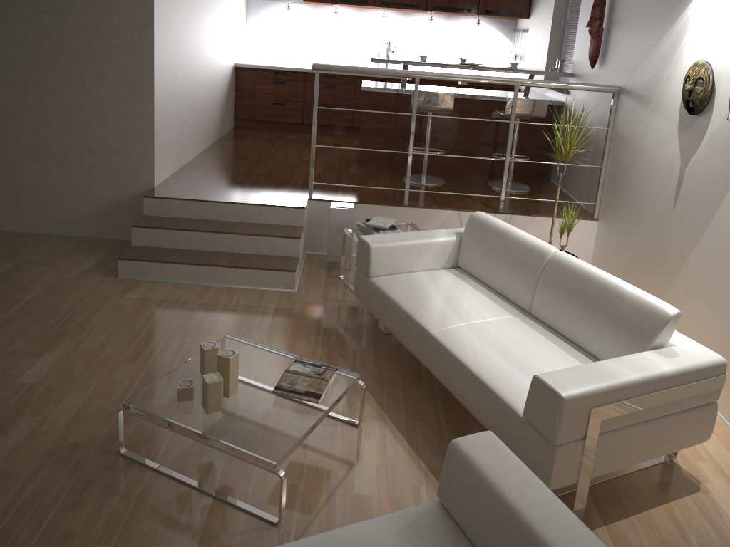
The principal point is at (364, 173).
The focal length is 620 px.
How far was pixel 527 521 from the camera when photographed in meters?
1.62

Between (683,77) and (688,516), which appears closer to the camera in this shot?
(688,516)

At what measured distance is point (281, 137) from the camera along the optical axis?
7414 millimetres

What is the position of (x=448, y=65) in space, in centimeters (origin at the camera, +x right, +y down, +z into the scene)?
(77, -99, 575)

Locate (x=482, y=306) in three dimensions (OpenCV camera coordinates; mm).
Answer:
(619, 702, 3294)

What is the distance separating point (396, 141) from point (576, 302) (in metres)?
3.32

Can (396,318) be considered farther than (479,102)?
No

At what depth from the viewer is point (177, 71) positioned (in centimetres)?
525

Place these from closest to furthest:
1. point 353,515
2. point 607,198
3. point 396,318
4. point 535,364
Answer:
point 353,515, point 535,364, point 396,318, point 607,198

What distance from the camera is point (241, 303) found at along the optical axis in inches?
159

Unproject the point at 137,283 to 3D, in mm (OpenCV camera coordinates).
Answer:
(-1531, 738, 4209)

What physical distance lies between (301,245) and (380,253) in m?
1.07

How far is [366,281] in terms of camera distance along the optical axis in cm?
364

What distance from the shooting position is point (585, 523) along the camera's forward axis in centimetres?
240

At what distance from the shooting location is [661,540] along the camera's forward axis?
2338 mm

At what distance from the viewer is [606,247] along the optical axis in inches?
187

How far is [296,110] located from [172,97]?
2.67m

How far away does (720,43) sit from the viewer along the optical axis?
3.42 m

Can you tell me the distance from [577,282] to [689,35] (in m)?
1.80

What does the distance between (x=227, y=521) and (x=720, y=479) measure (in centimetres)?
208

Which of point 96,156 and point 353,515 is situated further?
point 96,156

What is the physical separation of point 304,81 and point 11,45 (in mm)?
3567

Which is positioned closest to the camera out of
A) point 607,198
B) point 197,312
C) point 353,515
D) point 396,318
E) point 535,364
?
point 353,515
